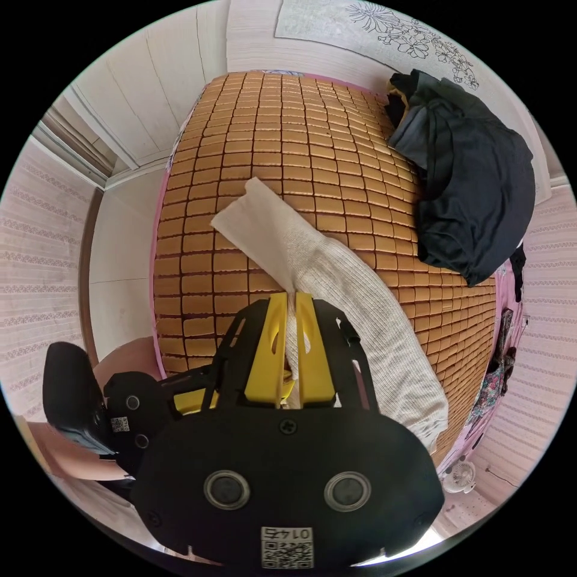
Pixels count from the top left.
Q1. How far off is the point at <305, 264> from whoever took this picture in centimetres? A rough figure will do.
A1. Roughly 20 cm

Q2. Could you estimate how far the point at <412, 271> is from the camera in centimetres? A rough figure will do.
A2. Roughly 24 cm

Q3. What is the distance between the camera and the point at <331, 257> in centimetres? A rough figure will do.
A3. Roughly 20 cm

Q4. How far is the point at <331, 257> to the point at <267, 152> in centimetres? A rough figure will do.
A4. Roughly 18 cm

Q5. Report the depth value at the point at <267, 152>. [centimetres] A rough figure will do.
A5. Roughly 20 cm

